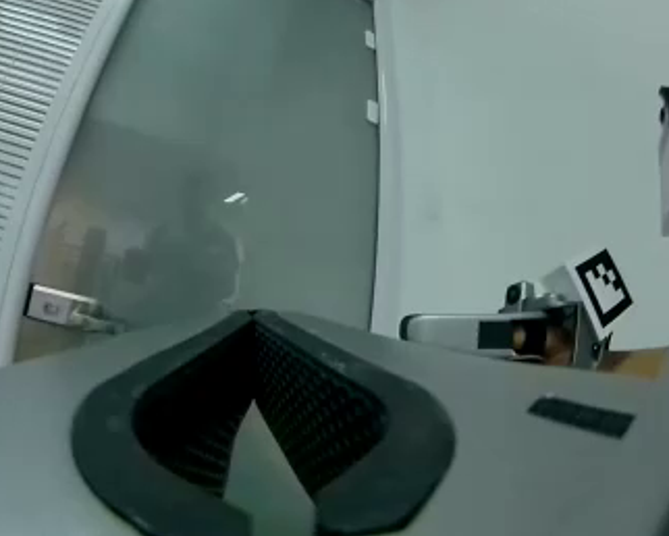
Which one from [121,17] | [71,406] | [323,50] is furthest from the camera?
[323,50]

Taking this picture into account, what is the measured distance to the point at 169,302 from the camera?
624 mm

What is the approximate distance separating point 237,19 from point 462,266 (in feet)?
3.203

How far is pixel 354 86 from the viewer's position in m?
0.906

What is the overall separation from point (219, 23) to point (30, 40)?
1.654 ft

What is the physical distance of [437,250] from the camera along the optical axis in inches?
40.04

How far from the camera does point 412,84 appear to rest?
3.319ft

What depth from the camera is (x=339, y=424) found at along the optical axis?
8.4 centimetres

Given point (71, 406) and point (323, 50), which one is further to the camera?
point (323, 50)

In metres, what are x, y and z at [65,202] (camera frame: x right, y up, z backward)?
(-0.532, 0.097, -0.474)

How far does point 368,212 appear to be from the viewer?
92.6 centimetres

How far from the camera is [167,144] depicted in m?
0.591

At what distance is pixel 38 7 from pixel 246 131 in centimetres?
61.9

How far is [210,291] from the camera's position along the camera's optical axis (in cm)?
67.7

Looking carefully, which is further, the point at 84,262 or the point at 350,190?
the point at 350,190

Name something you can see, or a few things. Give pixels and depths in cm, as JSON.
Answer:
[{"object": "door", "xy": [239, 156], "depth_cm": 69.8}, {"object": "handle", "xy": [57, 306], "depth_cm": 48.7}]

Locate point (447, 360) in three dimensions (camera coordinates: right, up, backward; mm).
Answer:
(31, -26, -91)

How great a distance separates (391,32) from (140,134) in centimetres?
98.8
